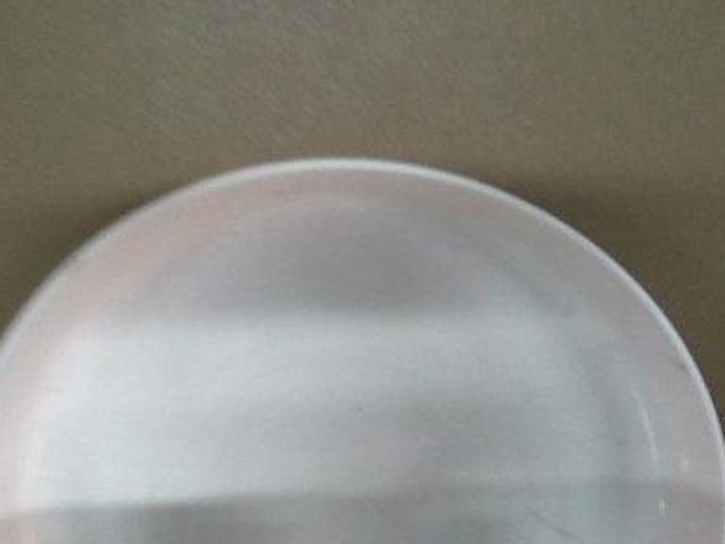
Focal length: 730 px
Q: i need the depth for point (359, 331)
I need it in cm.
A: 18 cm.
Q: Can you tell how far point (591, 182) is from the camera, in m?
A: About 0.18 m from the camera.
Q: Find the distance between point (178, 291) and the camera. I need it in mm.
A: The camera is 177 mm from point (178, 291).
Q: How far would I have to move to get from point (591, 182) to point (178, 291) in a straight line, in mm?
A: I get 102 mm.
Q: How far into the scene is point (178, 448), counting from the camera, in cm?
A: Roughly 18 cm.
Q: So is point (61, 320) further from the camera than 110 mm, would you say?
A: yes
